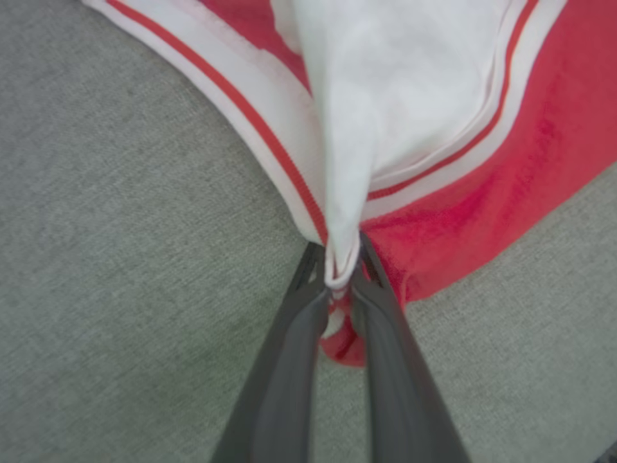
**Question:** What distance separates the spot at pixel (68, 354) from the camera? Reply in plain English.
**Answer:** Roughly 11.0 centimetres from the viewpoint.

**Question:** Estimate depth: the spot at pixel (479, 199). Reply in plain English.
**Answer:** About 10.9 centimetres from the camera.

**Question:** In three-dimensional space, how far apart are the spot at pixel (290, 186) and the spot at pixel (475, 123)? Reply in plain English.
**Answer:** Looks like 6.8 centimetres.

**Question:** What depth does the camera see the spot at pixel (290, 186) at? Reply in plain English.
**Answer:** About 10.3 centimetres.

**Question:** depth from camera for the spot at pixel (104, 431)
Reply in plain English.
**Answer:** The depth is 11.2 centimetres.

